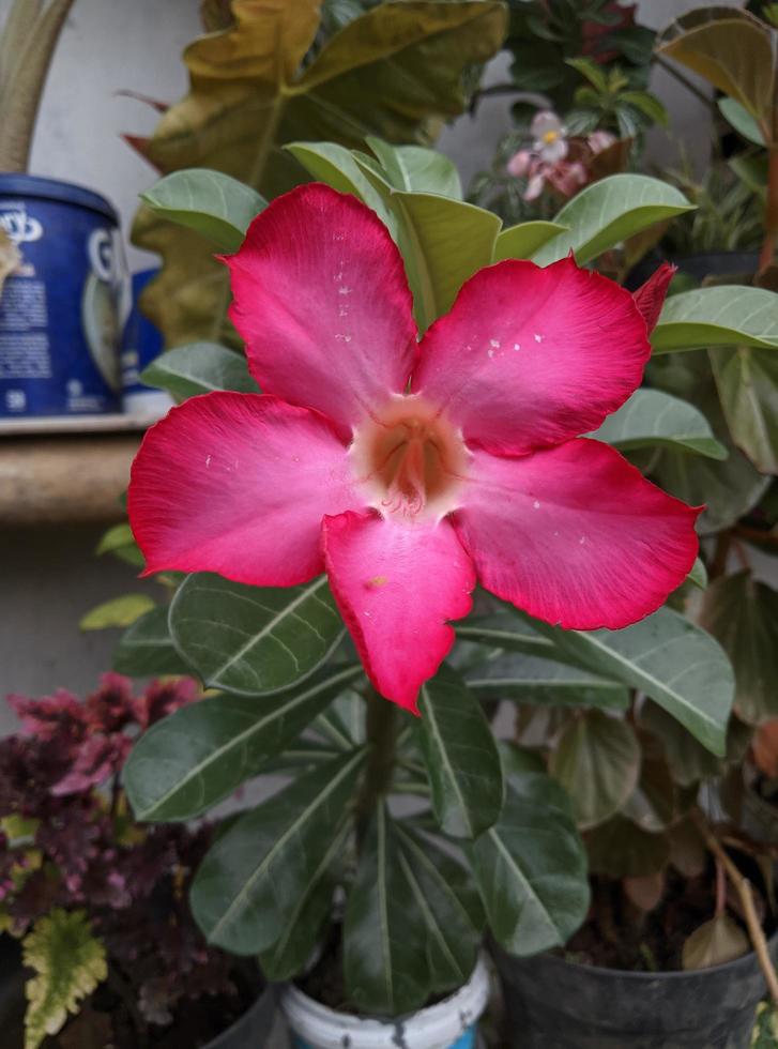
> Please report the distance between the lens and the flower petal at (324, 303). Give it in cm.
12.5 cm
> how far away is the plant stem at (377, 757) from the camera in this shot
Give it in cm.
22.2 cm
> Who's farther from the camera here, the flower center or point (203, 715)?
Point (203, 715)
